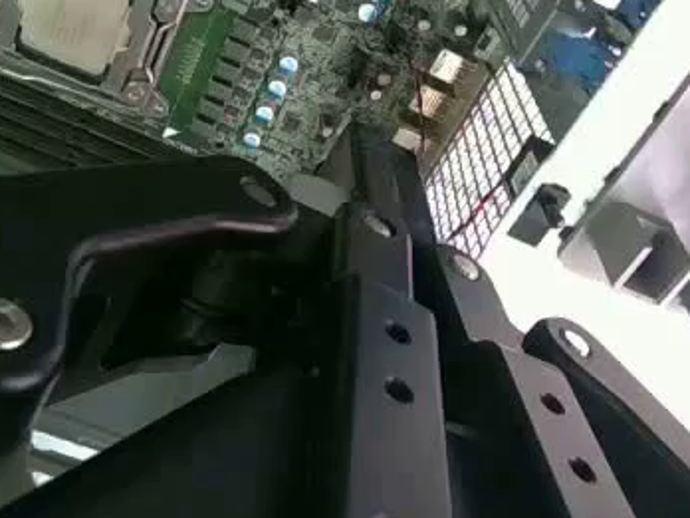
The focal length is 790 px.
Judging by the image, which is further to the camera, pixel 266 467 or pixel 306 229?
pixel 306 229

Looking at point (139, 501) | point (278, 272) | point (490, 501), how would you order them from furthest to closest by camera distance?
point (278, 272)
point (490, 501)
point (139, 501)

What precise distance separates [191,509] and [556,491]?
3.7 centimetres

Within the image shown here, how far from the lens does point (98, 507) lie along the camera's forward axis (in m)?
0.066

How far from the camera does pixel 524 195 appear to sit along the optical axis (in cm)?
21.1

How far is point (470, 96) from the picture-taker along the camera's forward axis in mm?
320

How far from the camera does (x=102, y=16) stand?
1.068 feet

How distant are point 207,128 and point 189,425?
0.294 m

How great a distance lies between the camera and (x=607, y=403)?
11.3 cm

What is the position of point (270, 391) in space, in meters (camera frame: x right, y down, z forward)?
(-0.008, 0.015, 0.090)

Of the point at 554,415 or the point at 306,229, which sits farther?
the point at 306,229

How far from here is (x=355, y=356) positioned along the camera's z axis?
88 millimetres

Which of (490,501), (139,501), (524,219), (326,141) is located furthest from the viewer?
(326,141)

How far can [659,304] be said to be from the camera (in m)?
0.391

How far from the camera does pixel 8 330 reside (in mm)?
72

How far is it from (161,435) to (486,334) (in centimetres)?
5.5

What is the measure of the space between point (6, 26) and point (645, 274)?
324 mm

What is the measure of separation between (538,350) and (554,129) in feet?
0.410

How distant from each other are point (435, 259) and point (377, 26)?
0.747ft

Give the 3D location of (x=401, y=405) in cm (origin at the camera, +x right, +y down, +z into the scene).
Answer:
(0.6, 1.5, 8.5)

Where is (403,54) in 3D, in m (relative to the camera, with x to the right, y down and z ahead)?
(0.026, -0.090, 0.342)

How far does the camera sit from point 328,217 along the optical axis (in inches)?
5.21

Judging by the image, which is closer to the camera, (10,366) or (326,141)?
(10,366)
